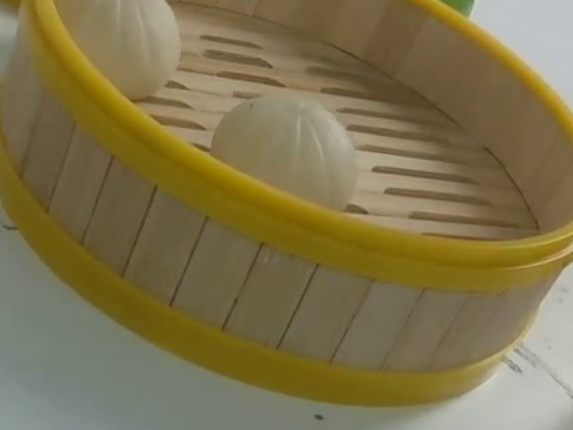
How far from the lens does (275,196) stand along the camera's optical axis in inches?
13.99

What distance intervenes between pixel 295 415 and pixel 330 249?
0.192ft

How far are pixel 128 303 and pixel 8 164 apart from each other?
0.070 meters

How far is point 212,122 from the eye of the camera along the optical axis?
460mm

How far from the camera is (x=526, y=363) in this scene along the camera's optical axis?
1.504 feet

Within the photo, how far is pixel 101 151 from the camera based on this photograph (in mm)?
368

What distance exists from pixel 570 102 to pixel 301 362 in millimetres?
362

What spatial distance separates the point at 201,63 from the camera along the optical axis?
1.626ft

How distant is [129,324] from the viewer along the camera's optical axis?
38.6 cm

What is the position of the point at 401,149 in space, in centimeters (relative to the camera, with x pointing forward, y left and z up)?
(50.2, -4.7, 2.6)

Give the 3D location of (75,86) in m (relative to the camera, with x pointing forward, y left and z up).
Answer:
(0.371, 0.064, 0.039)

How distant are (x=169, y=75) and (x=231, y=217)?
4.17 inches

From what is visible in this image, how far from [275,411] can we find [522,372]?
0.380 feet

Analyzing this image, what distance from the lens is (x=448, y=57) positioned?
1.758 feet

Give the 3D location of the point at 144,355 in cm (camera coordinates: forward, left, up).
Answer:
(37.7, 4.5, -4.4)

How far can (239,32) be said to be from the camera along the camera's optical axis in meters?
0.529

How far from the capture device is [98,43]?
42.0 centimetres

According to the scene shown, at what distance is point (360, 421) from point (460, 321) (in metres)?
0.046
